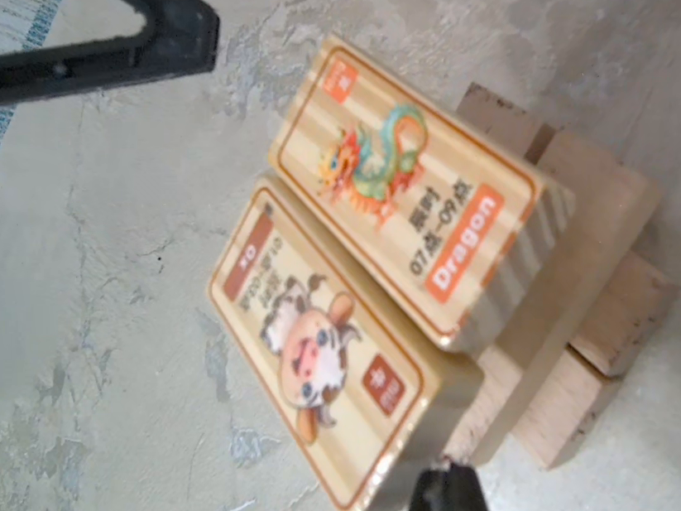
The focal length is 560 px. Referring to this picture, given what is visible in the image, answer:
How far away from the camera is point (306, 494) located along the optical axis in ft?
0.67

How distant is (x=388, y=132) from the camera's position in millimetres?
98

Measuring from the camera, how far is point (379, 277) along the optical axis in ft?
0.32

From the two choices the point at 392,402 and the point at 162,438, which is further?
the point at 162,438

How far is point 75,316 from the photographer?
345 mm

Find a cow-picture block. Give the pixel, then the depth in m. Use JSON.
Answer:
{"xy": [323, 353], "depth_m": 0.102}

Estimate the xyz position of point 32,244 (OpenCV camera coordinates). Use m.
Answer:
(-0.189, -0.010, 0.402)

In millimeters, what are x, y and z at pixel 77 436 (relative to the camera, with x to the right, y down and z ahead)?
(-126, 81, 323)

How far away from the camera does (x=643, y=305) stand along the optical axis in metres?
0.12

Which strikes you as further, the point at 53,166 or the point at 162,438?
the point at 53,166

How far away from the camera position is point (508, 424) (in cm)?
13.4

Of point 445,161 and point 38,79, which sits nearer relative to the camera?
point 445,161

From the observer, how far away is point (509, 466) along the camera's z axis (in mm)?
152

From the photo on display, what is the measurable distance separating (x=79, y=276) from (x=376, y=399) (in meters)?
0.29

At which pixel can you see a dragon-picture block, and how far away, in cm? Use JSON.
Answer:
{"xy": [408, 189], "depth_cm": 9.3}

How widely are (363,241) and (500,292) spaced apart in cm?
2.6

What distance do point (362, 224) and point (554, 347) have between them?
0.06 meters

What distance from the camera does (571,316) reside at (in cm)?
12.1
